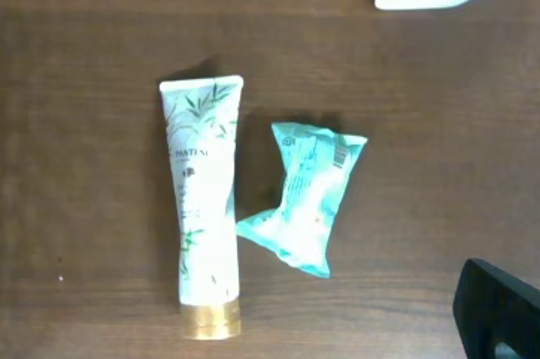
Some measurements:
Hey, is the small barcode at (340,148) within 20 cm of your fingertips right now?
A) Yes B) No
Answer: B)
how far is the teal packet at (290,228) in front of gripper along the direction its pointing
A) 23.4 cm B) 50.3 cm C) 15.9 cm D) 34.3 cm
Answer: A)
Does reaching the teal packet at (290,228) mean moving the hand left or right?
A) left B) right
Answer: B)
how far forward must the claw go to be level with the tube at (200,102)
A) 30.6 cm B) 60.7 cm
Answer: A)
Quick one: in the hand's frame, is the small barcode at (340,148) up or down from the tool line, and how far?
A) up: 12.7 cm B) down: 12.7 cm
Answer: B)
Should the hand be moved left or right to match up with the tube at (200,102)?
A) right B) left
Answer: B)
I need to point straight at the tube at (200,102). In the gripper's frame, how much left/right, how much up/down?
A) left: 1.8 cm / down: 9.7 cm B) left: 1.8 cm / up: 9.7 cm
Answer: A)
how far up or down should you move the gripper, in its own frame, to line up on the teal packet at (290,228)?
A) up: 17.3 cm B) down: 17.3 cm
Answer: B)
